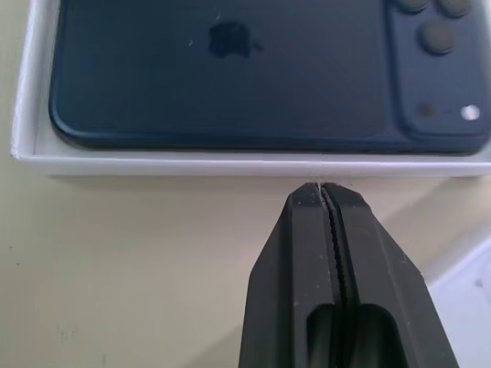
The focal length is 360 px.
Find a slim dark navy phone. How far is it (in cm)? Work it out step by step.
Position in the image: (372, 69)
Edges: (56, 48), (481, 55)
Apparent size = sqrt((481 - 56)^2 + (55 - 48)^2) = 425 px
Physical size: about 15.9 cm
Depth = focal length * physical size / apparent size = 360 * 15.9 / 425 = 13.5 cm
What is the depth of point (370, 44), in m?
0.138
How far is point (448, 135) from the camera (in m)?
0.139
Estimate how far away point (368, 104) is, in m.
0.133
